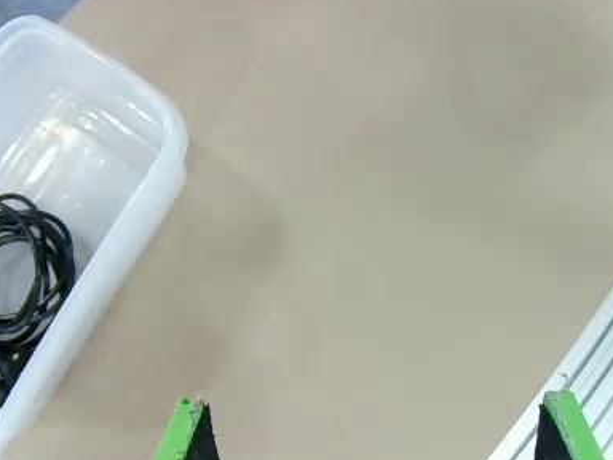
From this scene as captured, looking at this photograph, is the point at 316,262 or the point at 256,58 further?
the point at 256,58

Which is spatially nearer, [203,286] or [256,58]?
[203,286]

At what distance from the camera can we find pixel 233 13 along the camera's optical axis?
54.3 cm

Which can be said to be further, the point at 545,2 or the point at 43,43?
the point at 545,2

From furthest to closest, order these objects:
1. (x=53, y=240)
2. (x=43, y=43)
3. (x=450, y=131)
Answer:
(x=450, y=131), (x=53, y=240), (x=43, y=43)

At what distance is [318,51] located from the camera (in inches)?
20.98

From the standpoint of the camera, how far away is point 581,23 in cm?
53.5

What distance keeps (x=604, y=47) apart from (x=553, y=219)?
0.671 feet

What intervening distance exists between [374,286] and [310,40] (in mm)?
240

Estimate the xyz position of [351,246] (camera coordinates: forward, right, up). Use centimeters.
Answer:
(49.8, 3.9, -1.4)

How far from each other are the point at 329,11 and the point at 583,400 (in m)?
0.516

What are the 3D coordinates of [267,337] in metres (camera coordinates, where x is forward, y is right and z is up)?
(0.486, -0.034, -0.091)

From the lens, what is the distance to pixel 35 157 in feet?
1.684

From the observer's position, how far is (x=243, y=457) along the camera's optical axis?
46.8 centimetres

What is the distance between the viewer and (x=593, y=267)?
0.489 meters

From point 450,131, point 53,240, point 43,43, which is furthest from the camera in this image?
point 450,131

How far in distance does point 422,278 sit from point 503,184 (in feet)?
0.382

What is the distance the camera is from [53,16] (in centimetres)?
156.0

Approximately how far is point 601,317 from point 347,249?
345 millimetres

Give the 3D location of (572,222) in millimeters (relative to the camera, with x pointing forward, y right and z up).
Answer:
(497, 245, 9)

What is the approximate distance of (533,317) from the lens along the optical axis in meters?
0.483

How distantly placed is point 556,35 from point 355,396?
16.02 inches

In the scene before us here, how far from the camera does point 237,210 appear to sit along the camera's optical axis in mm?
507
